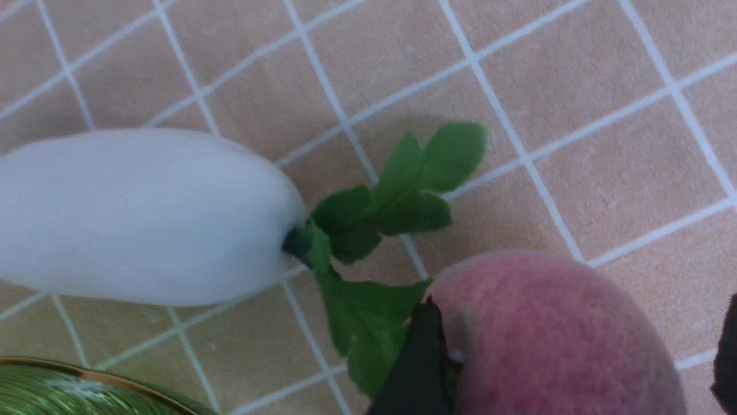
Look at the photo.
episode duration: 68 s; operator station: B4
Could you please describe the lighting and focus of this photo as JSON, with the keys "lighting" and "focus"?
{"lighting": "dim", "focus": "slightly soft"}

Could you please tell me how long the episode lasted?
The episode lasted 68 seconds.

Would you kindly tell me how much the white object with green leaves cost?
I'm sorry, but I can't tell its price from the photo.

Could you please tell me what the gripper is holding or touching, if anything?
A pink, peach-like object

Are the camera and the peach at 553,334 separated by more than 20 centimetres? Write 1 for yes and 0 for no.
0

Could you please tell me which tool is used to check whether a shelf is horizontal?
A spirit level

